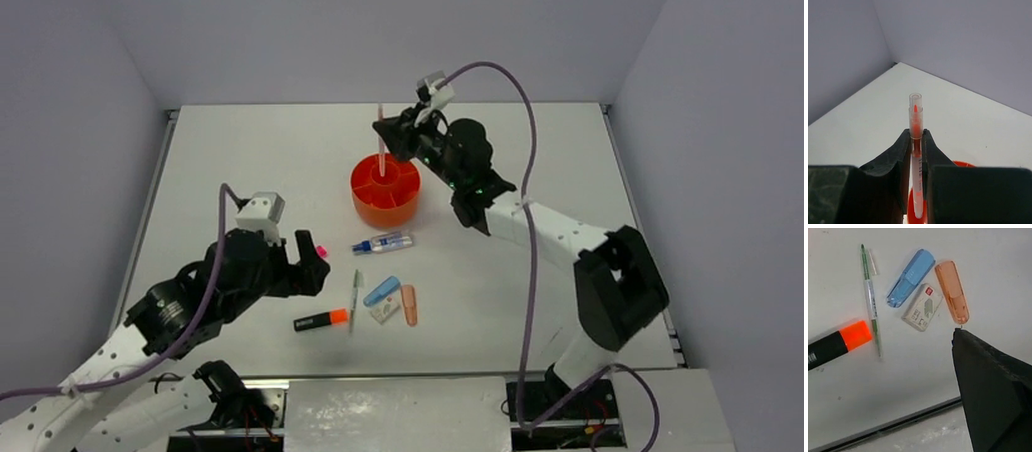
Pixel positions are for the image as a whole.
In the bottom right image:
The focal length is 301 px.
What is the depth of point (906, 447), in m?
0.359
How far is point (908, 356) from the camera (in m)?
0.375
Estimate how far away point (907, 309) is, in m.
0.380
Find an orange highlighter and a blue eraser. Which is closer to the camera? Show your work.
Orange highlighter: at (828, 350), depth ≈ 32.9 cm
Blue eraser: at (909, 277), depth ≈ 37.2 cm
Comparison: 32.9 < 37.2
Answer: orange highlighter
